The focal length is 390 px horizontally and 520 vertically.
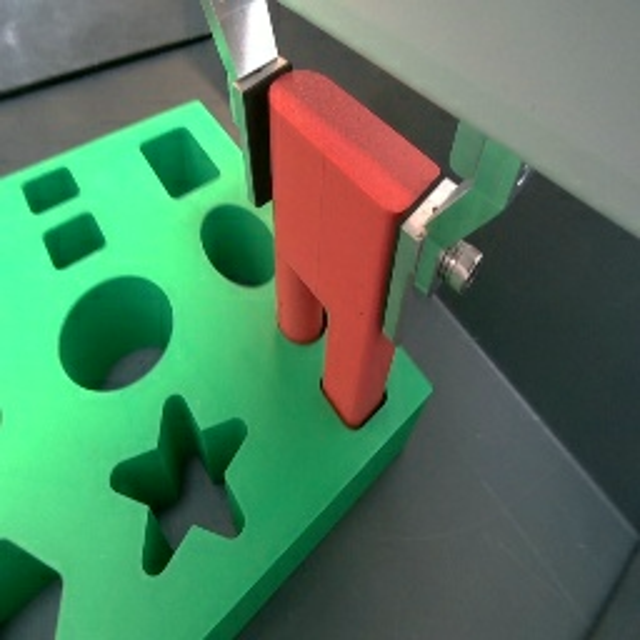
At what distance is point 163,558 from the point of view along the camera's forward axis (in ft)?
0.562

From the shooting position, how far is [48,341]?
0.599 ft

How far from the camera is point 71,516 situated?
0.486 feet

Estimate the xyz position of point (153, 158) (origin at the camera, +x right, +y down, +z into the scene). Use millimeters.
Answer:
(-110, -84, 270)

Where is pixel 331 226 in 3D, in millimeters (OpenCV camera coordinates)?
(6, -23, 128)

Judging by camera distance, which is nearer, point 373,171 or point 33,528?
point 373,171

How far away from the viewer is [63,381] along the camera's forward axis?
0.570 feet

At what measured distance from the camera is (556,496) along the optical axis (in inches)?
8.73

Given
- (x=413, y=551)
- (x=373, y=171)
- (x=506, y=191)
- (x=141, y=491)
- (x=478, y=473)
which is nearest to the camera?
(x=506, y=191)

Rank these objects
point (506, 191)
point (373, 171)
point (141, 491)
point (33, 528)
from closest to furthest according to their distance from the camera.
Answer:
point (506, 191) → point (373, 171) → point (33, 528) → point (141, 491)

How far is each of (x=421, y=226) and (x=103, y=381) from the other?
19.8 cm

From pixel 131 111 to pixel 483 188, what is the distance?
358 mm

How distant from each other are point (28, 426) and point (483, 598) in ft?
0.720

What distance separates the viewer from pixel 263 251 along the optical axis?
246 millimetres

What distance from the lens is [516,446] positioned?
0.234 m

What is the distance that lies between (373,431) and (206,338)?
87 mm

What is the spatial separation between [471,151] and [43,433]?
0.586 feet

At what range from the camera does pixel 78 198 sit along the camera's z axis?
22.8 centimetres

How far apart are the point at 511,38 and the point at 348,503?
0.551 feet

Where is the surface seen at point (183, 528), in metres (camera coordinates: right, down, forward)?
(-0.064, 0.078, 0.194)

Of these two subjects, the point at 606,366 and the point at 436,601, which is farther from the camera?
the point at 606,366

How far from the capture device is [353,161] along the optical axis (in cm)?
11.3
